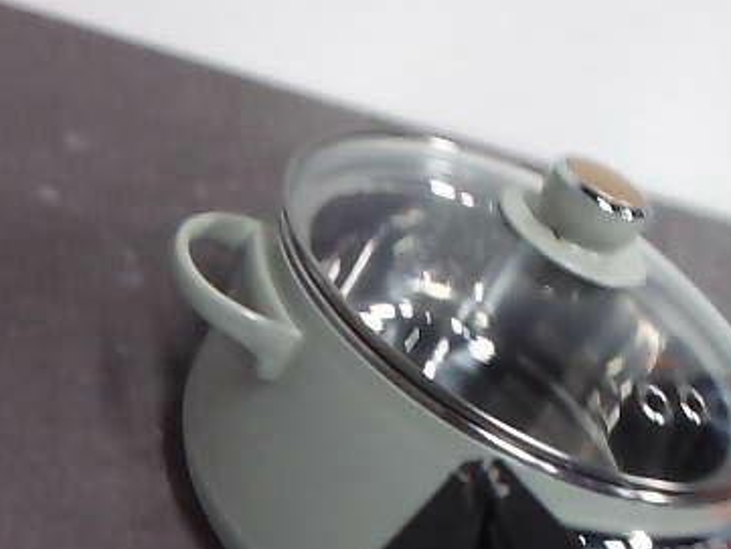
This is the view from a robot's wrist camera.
Please report the distance between the lens and the point at x=725, y=41. 949 millimeters
Looking at this photo, what's the depth of the point at x=310, y=458? 324 millimeters
I need to know: is the point at x=82, y=43 nearer the camera than the point at x=590, y=67 is? yes
The point at x=82, y=43 to the point at x=310, y=458, how far? 522 millimeters
what depth is the point at x=231, y=219 at 370 millimeters
